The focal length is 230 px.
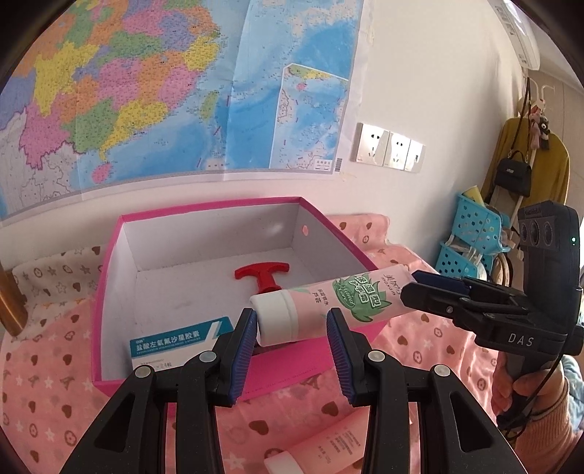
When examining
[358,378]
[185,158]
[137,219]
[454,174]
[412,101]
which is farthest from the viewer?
[454,174]

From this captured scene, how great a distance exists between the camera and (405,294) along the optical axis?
14.7 centimetres

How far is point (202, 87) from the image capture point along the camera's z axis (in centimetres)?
22.8

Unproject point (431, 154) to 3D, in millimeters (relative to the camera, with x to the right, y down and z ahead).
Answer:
(392, -290, 500)

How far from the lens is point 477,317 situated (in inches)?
3.92

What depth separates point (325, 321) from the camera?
0.131m

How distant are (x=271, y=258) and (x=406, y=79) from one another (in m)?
0.501

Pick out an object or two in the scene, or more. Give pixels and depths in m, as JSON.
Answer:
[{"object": "green-leaf tube", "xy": [340, 297], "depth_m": 0.143}, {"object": "medicine carton", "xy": [179, 338], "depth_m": 0.195}, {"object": "pink box", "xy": [286, 372], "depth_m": 0.185}]

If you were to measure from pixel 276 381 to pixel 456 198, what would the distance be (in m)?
0.905

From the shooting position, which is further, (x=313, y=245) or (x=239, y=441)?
(x=313, y=245)

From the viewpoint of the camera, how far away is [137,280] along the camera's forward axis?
29.2 centimetres

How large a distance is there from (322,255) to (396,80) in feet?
1.372

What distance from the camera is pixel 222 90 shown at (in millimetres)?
244

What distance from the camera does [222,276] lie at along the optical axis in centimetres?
33.7

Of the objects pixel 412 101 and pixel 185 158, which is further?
pixel 412 101

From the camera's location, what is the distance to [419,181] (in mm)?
537

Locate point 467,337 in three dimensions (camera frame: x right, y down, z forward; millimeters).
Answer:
(303, 140, 285)

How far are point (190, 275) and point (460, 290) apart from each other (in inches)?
13.83
